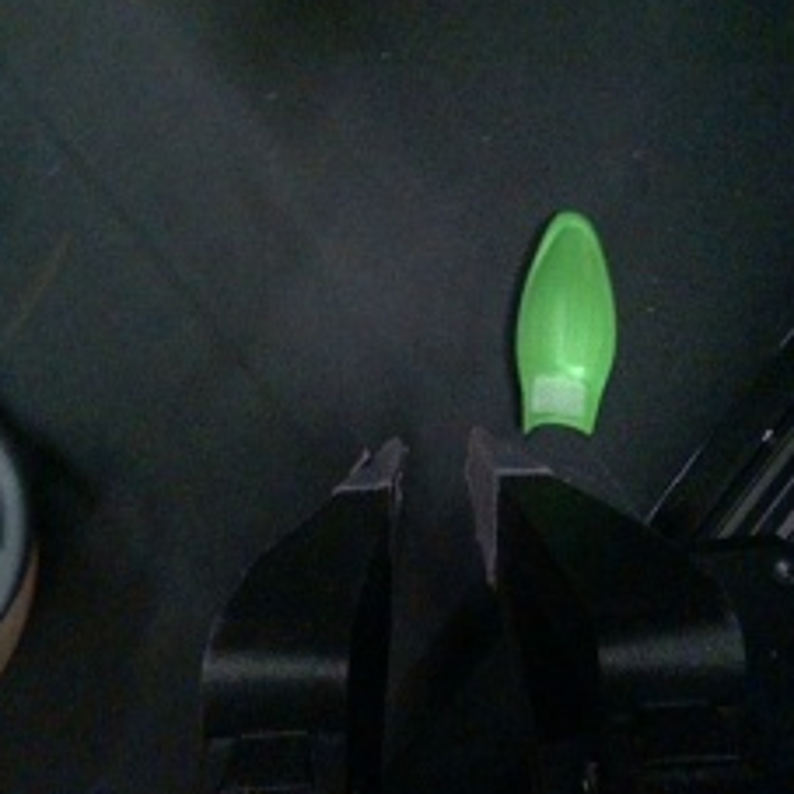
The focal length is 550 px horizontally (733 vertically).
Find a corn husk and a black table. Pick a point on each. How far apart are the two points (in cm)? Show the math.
Corn husk: at (568, 320), depth ≈ 18.3 cm
Black table: at (208, 197), depth ≈ 17.9 cm
Gap across the image ≈ 12.2 cm
Depth gap = 18.3 − 17.9 = 0.4 cm
Distance = √(gap across the image² + depth gap²) = √(12.2² + 0.4²) = 12.2 cm
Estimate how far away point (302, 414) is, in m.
0.19
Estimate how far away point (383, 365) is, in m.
0.19
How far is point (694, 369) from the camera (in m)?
0.20
